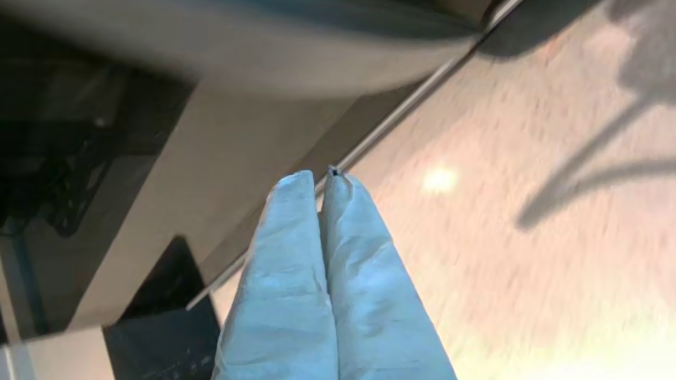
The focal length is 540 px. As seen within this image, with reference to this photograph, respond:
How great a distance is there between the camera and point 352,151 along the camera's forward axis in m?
0.385

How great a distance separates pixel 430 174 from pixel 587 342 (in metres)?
0.136

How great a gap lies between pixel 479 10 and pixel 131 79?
0.580 ft

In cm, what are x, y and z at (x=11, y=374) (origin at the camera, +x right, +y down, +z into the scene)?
(-71.5, 40.5, 107.7)

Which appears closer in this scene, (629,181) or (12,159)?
(12,159)

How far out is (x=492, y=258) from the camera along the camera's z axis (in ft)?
1.143

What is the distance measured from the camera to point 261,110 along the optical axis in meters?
0.280

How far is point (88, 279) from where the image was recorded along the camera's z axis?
373 mm

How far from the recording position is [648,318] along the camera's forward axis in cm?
29.4

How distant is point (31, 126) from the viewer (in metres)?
0.210

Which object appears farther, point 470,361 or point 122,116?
point 470,361

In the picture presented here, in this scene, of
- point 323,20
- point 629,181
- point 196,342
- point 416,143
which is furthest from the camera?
point 196,342

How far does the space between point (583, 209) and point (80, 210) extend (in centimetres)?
27.7

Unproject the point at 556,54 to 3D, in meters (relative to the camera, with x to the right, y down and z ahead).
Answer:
(0.118, -0.074, 0.319)

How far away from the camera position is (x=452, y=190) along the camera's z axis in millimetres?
365

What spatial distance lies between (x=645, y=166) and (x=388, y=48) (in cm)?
15.3

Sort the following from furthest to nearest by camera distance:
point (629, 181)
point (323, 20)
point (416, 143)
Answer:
point (416, 143), point (629, 181), point (323, 20)

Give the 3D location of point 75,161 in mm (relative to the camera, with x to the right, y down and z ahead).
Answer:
(-125, -14, 244)

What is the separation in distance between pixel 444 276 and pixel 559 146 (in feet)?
0.361

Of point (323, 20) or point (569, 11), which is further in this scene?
point (569, 11)

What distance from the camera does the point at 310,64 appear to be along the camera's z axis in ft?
0.703

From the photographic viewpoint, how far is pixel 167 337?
2.027ft

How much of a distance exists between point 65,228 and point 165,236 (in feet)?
0.268
